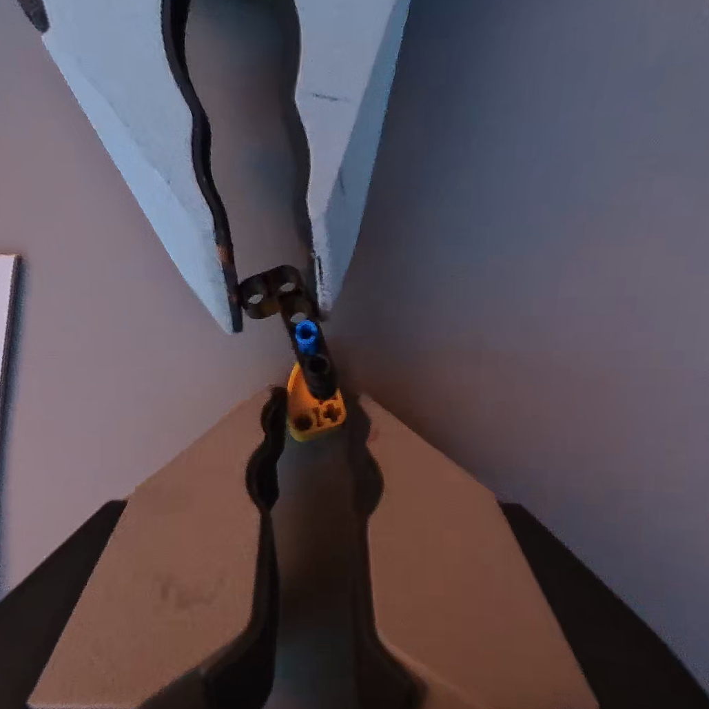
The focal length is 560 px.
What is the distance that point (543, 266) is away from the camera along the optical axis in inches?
7.08

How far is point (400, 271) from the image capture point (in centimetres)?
17.4

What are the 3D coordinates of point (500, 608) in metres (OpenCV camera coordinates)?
(0.020, 0.035, 0.072)

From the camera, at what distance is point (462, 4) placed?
218 millimetres

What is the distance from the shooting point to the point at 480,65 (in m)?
0.21

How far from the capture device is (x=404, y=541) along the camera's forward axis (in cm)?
8.4

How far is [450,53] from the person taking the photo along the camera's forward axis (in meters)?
0.21

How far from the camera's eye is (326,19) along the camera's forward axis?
11.4 cm

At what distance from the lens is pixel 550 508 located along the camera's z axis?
150mm

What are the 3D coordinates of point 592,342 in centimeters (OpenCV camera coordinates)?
(6.9, -0.1, 17.2)

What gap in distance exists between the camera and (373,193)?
18.4 centimetres
